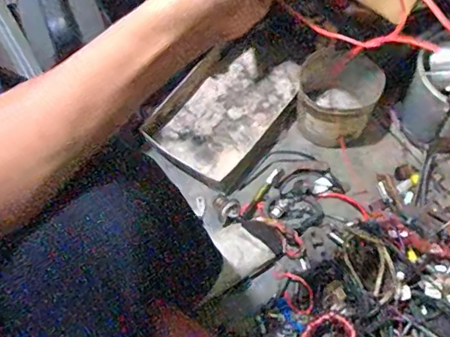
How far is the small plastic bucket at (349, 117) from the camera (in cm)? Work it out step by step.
Endpoints: (333, 47), (333, 148)
Actual size ~ 19.4 cm
Apparent size = 148 - 47 = 101 px
Focal length ~ 470 px
Distance from the camera = focal length * actual size / apparent size = 470 * 19.4 / 101 = 90.3 cm
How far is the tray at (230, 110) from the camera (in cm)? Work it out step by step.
Endpoints: (282, 50), (180, 170)
Actual size ~ 31.2 cm
Apparent size = sqrt((282 - 180)**2 + (170 - 50)**2) = 157 px
Distance from the camera = focal length * actual size / apparent size = 470 * 31.2 / 157 = 93.4 cm
